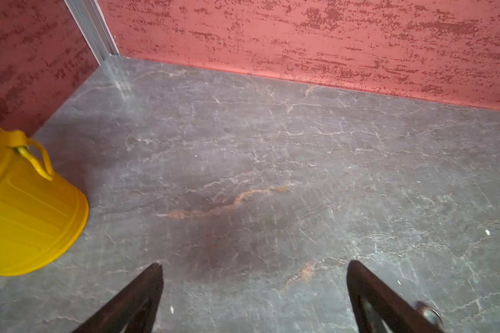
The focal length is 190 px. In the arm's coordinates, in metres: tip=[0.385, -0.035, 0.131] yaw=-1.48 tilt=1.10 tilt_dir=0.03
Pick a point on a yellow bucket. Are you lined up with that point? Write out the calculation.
Yellow bucket: at (39, 208)
Where the gripper would land, going straight down: (242, 291)
Gap right in the image ≈ -0.181 m
Gap up in the image ≈ 0.052 m
Image right, in the arm's axes = (cos(yaw), sin(yaw)) = (cos(-1.48), sin(-1.48)) = (0.091, -0.996)
Image up, in the arm's axes = (-sin(yaw), cos(yaw)) = (0.996, 0.091)
Move = gap right × image right + gap up × image up = -0.181 × (0.091, -0.996) + 0.052 × (0.996, 0.091) = (0.035, 0.185) m
Target = tip + move = (0.385, -0.035) + (0.035, 0.185) = (0.420, 0.150) m
Distance to move = √(0.035² + 0.185²) = 0.188 m
Lined up (within 0.02 m)? 0.188 ≥ 0.02, so no
